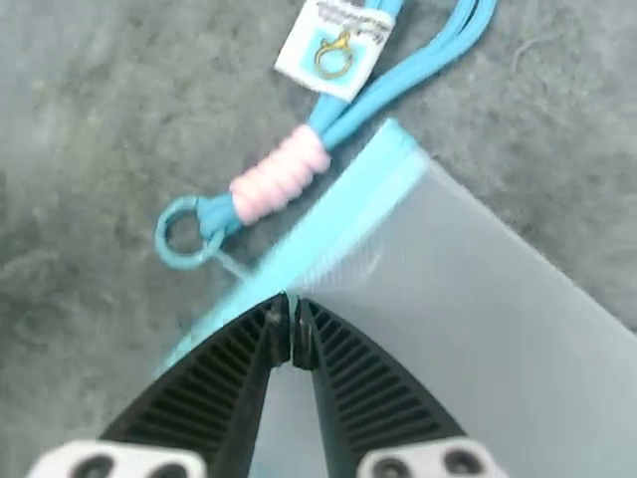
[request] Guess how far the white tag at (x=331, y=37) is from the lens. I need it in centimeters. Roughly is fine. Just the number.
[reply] 14
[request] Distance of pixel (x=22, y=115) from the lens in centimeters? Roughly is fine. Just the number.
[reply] 14
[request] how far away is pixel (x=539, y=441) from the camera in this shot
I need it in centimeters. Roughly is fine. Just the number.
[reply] 16
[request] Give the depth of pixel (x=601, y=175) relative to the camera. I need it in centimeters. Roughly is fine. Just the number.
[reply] 17
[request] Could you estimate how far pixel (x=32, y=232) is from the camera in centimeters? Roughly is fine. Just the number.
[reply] 14
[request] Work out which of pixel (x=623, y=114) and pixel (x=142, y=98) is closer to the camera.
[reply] pixel (x=142, y=98)
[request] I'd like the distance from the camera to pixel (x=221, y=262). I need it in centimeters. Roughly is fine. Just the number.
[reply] 14
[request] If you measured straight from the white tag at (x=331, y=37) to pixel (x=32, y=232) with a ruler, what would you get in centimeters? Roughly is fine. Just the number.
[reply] 11
